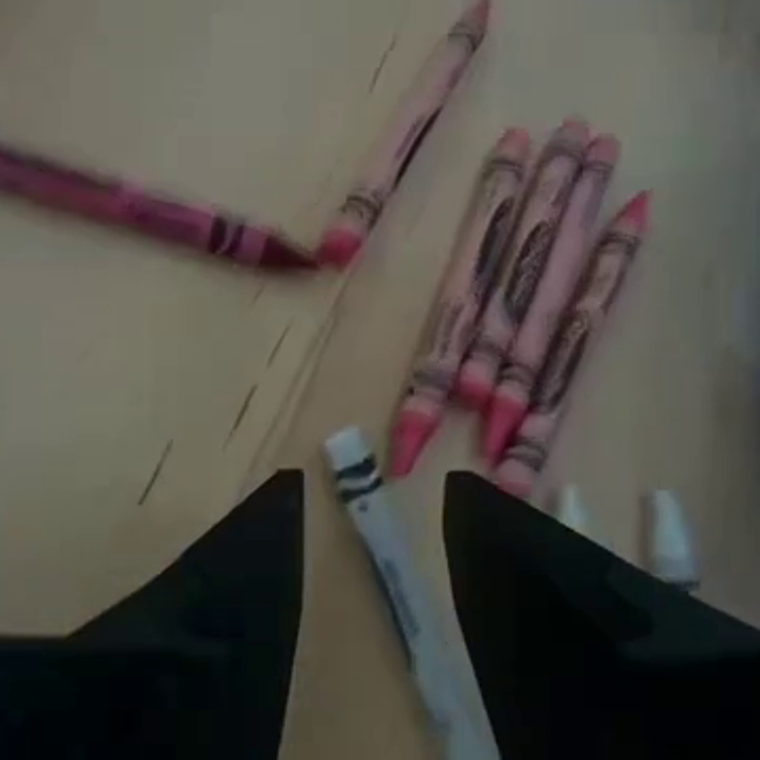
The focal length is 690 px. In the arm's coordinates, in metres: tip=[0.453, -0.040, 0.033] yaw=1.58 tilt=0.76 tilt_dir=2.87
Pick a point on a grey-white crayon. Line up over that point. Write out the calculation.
Grey-white crayon: pixel (381, 558)
Where the gripper would land: (334, 532)
Gap right in the picture ≈ 0.010 m
Gap up in the picture ≈ -0.004 m
Picture right, in the arm's axes = (cos(yaw), sin(yaw)) = (cos(1.58), sin(1.58)) = (-0.009, 1.000)
Picture up, in the arm's axes = (-sin(yaw), cos(yaw)) = (-1.000, -0.009)
Move = gap right * picture right + gap up * picture up = 0.010 * (-0.009, 1.000) + (-0.004) * (-1.000, -0.009) = (0.004, 0.010) m
New position = tip + move = (0.453, -0.040) + (0.004, 0.010) = (0.457, -0.030) m
Distance to move = sqrt(0.004^2 + 0.010^2) = 0.011 m
Already lined up (within 0.02 m)? 0.011 < 0.02, so yes
